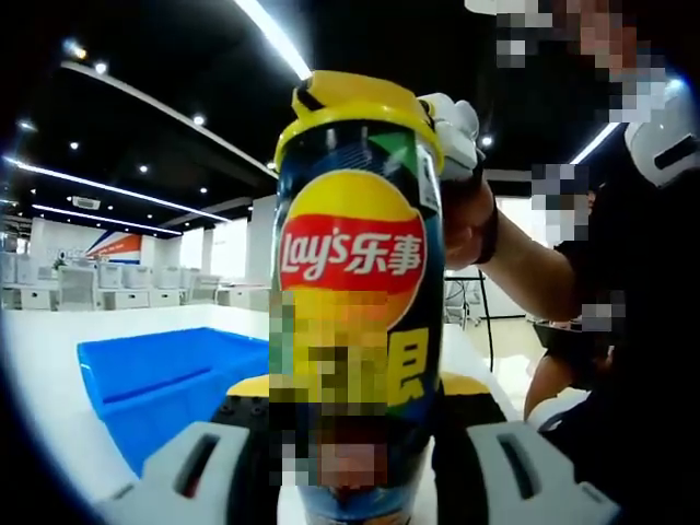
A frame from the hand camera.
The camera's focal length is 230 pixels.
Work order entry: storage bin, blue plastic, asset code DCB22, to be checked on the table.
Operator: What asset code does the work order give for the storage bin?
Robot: DCB22
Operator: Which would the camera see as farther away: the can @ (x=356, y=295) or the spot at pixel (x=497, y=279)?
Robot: the spot at pixel (x=497, y=279)
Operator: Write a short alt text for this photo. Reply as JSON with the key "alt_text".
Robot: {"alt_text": "A gripper's view of a hand steadying a container in a bright office with a dark ceiling"}
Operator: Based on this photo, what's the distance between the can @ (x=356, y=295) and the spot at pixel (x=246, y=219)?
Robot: 569 cm
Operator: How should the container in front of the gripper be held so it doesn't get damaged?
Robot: Grip it gently around its sides and keep it upright, without squeezing hard.
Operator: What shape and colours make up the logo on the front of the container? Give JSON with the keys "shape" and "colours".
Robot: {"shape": "round yellow disc crossed by a band with white lettering", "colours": ["yellow", "red", "white"]}
